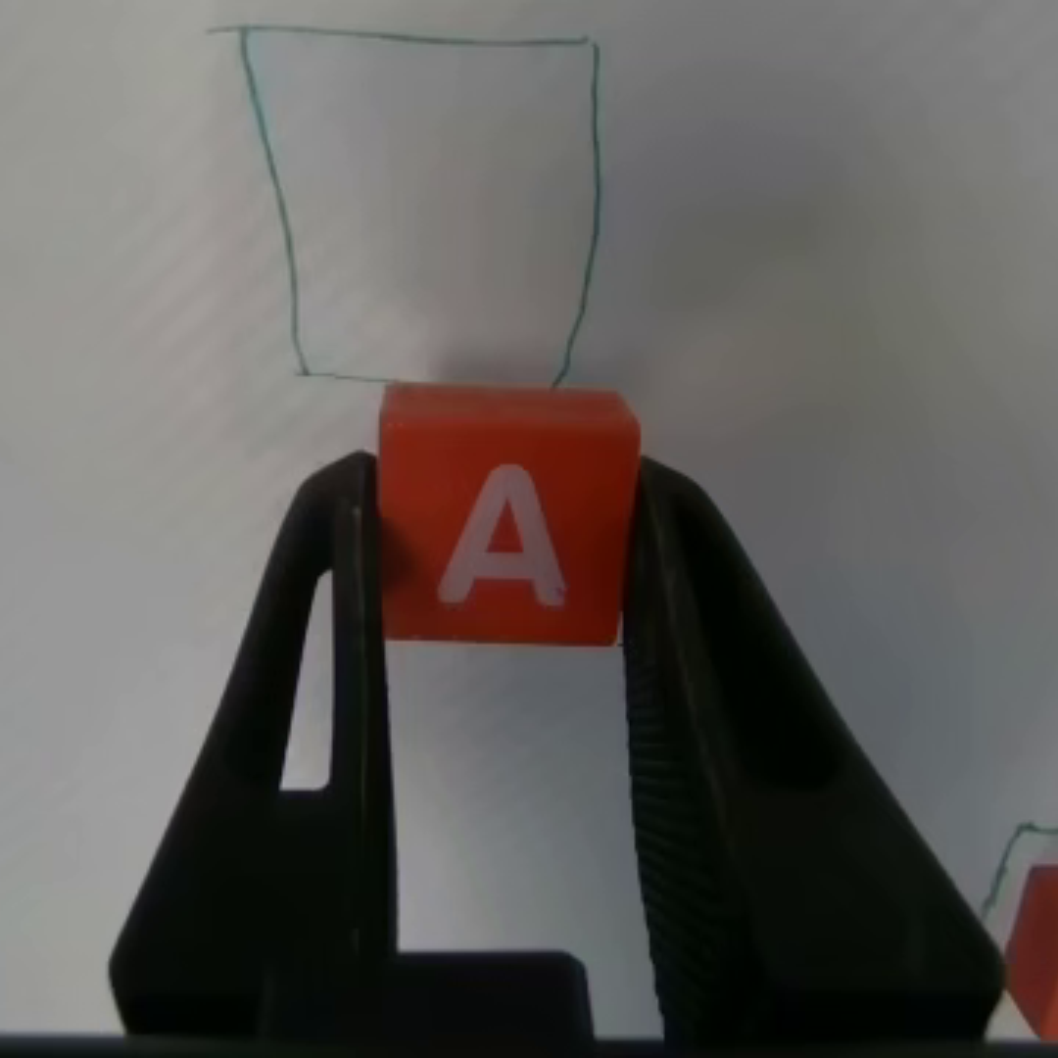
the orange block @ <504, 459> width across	2.9 cm
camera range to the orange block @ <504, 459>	10.8 cm
